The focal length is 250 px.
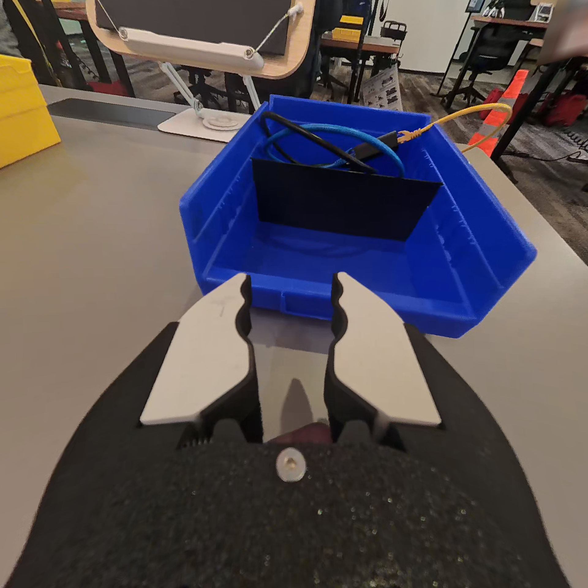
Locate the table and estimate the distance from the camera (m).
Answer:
(95, 222), 0.289 m

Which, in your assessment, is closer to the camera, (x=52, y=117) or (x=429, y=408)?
(x=429, y=408)

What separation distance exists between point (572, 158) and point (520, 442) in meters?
3.799

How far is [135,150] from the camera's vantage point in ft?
1.378

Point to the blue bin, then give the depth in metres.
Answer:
(318, 302), 0.181 metres

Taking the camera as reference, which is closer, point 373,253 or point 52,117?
point 373,253

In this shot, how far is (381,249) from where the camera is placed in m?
0.293

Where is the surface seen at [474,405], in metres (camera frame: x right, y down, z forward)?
(0.047, 0.029, 0.064)

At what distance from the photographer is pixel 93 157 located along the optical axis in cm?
39.3

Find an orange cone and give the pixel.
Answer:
(499, 117)

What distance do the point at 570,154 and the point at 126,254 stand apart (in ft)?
13.235

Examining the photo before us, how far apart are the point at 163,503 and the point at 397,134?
403 millimetres

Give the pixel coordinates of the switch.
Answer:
[367, 149]

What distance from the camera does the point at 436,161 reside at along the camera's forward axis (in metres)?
0.270

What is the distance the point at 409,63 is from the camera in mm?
4979

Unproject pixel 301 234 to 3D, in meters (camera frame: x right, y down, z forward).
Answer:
(0.009, -0.073, 0.301)

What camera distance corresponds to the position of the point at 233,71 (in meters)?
0.379

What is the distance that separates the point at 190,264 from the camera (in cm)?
25.7

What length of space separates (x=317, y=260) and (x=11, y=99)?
476mm

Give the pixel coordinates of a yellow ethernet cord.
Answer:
(460, 111)

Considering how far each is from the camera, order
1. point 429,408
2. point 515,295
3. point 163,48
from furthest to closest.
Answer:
1. point 163,48
2. point 515,295
3. point 429,408

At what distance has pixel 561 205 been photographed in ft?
6.044

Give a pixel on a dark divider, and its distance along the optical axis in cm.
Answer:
[337,203], 27.3 cm
